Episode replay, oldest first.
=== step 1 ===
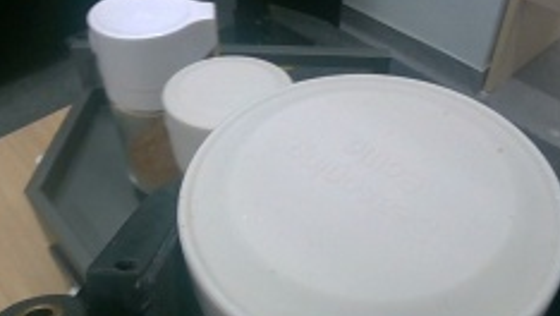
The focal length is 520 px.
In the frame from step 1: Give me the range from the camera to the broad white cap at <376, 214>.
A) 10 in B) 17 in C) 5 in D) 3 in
D
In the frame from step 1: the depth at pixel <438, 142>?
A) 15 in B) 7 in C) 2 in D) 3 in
D
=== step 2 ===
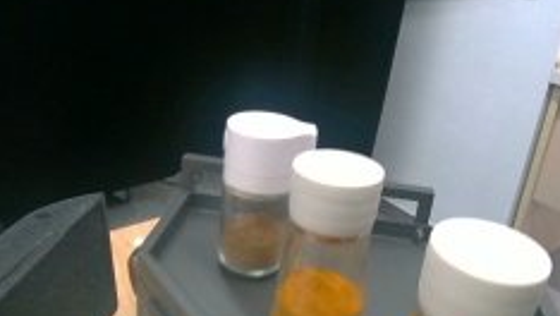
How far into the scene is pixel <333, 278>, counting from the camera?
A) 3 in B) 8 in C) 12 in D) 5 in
C
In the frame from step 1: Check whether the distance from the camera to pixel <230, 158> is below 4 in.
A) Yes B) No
A
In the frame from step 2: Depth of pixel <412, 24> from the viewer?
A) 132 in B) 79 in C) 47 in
B
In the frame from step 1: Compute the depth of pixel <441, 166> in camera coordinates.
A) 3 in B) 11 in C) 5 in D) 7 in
A
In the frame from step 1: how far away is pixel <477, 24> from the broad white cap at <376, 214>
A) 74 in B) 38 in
A
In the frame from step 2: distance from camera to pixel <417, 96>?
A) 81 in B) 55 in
A
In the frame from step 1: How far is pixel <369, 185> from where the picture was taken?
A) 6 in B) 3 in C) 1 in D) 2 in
B
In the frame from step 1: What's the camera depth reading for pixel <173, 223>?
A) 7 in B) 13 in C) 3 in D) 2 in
C
